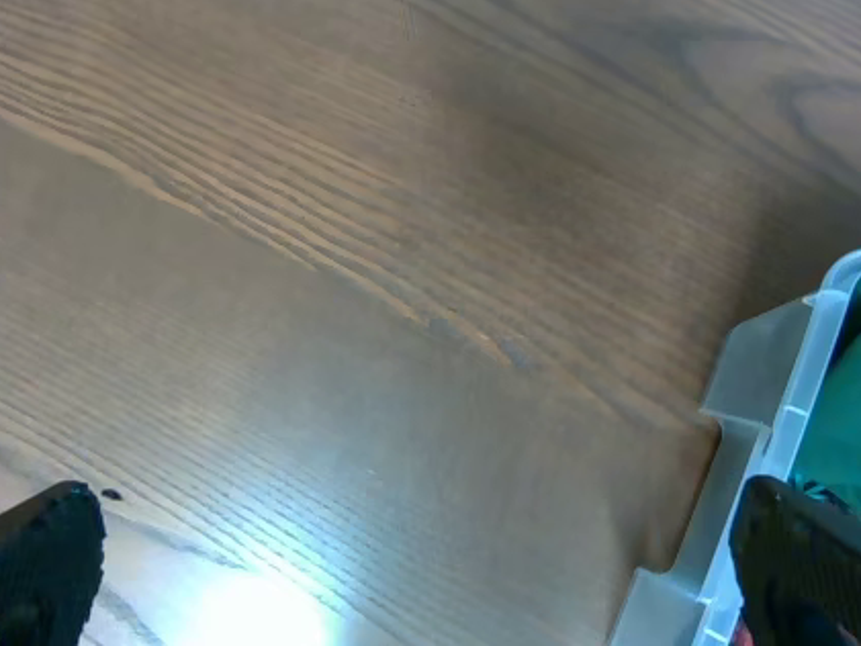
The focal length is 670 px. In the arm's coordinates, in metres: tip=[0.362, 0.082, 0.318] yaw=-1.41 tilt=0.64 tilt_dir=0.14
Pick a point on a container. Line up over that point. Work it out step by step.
Container: at (804, 319)
Spot straight below the gripper: (391, 429)
Gap right in the picture ≈ 0.192 m
Gap up in the picture ≈ 0.056 m
Picture right, in the arm's axes = (cos(yaw), sin(yaw)) = (cos(-1.41), sin(-1.41)) = (0.160, -0.987)
Picture up, in the arm's axes = (-sin(yaw), cos(yaw)) = (0.987, 0.160)
Move = gap right × picture right + gap up × picture up = 0.192 × (0.160, -0.987) + 0.056 × (0.987, 0.160) = (0.086, -0.181) m
Goal = tip + move = (0.362, 0.082) + (0.086, -0.181) = (0.448, -0.099) m
Distance to move = √(0.086² + (-0.181)²) = 0.200 m
Lined up before moving (within 0.02 m)? 0.200 ≥ 0.02, so no
